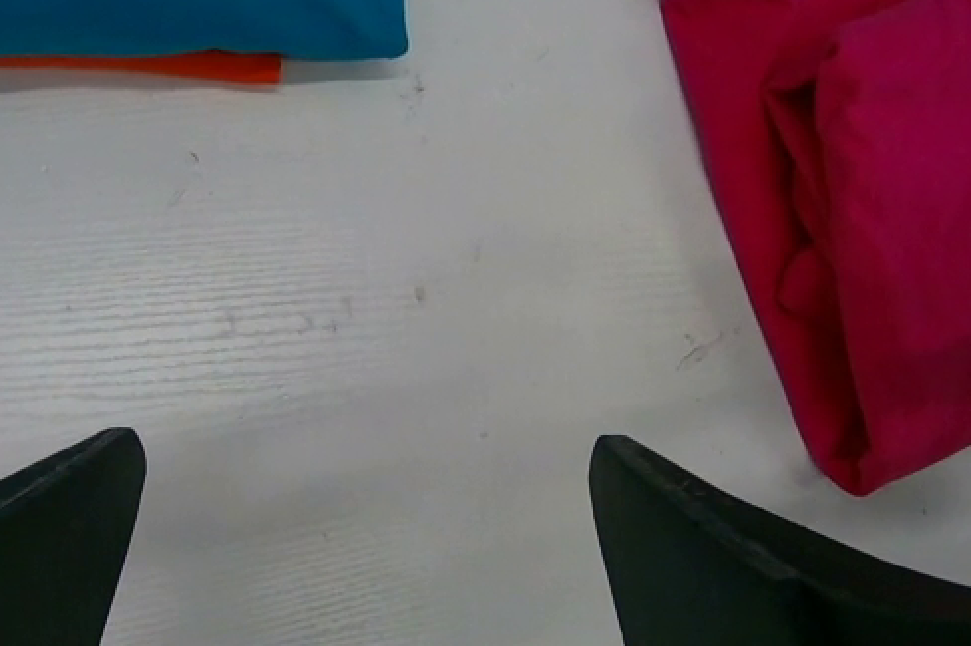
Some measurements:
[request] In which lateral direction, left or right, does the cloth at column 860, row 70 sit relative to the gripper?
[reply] Right.
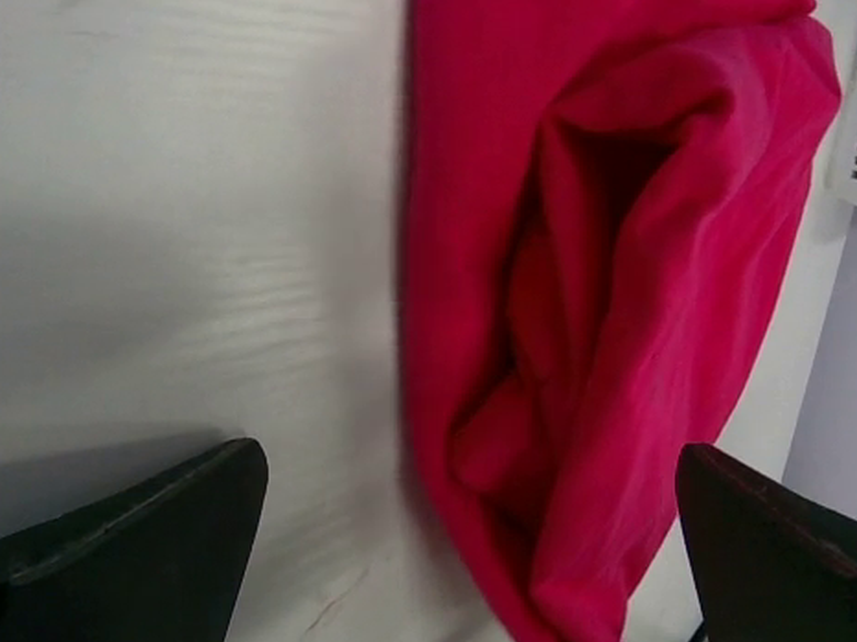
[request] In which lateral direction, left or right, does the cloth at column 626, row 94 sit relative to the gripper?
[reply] Right.
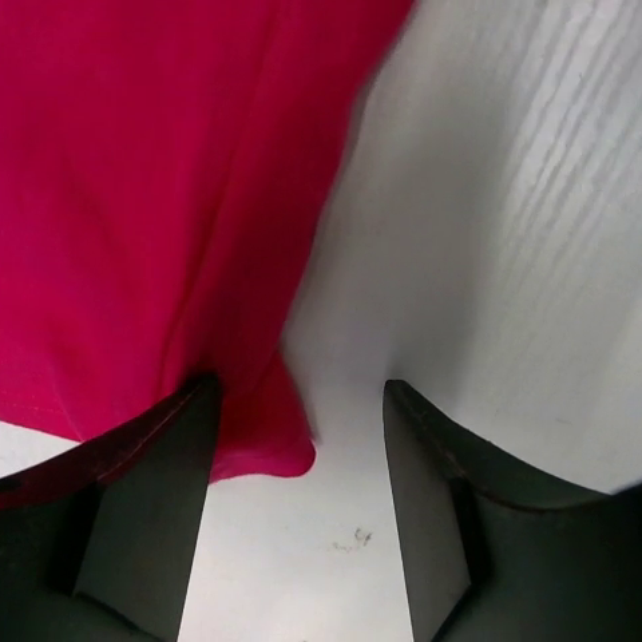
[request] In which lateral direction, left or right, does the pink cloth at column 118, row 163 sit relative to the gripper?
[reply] Left.
